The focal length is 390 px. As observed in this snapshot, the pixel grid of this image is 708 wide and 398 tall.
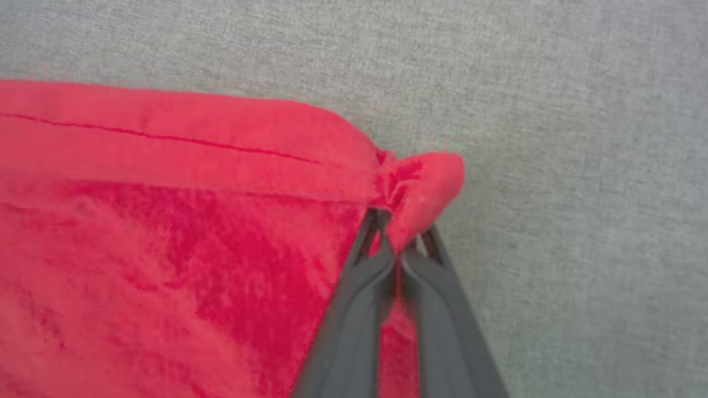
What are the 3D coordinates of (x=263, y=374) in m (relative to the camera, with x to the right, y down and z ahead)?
(-0.035, 0.068, 0.154)

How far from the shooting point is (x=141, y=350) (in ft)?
0.54

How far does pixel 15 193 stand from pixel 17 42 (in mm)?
73

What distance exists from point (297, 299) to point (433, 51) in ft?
0.38

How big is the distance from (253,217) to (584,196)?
131 mm

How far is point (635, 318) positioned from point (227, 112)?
18.1 centimetres

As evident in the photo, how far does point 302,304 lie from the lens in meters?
0.15

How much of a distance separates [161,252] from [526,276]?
147 millimetres

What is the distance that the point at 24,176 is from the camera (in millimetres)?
174

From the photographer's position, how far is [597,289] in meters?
0.14

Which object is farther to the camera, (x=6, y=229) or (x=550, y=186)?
(x=6, y=229)

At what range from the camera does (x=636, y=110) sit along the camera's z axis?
14.5cm

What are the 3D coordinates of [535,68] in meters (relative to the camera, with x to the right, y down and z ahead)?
(0.075, -0.055, 0.152)

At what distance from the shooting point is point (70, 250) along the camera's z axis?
6.81 inches

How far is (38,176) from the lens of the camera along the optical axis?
0.567 ft

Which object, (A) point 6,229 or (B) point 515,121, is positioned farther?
(A) point 6,229

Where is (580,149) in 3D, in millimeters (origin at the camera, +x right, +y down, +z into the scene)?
(91, -20, 146)

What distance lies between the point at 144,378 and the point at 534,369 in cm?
15.4

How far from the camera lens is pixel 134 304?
0.17m

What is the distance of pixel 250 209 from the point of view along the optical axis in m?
0.15
